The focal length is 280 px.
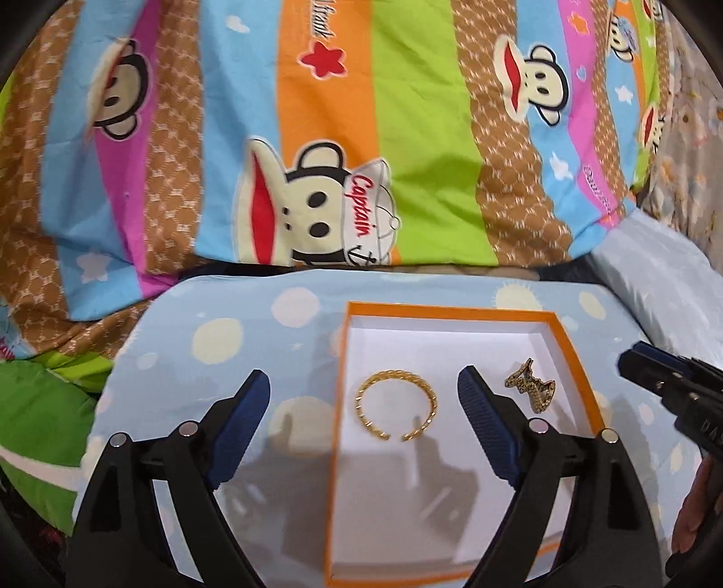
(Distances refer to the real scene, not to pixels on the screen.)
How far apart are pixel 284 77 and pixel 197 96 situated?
0.427ft

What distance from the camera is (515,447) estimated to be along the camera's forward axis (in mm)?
63

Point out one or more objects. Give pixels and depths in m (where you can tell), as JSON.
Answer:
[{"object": "gold bangle", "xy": [397, 405]}, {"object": "orange box", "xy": [451, 311], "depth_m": 0.231}]

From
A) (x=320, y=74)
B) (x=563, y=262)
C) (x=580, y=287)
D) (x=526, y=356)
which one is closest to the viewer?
(x=526, y=356)

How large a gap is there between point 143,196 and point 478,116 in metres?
0.523

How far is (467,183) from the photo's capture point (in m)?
0.359

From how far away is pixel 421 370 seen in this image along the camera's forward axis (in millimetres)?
214

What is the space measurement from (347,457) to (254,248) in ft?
0.868

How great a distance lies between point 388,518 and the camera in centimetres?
12.9

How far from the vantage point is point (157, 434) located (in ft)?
0.497

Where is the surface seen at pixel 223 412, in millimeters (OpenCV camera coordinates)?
(-46, 39, 78)

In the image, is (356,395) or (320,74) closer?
(356,395)

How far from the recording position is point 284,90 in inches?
10.53

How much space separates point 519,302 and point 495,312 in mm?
74

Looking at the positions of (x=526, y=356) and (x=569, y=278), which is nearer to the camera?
(x=526, y=356)

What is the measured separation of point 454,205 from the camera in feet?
1.207

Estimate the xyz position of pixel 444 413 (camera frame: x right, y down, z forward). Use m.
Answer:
(0.062, 0.088, 0.187)

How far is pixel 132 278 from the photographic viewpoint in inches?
12.95
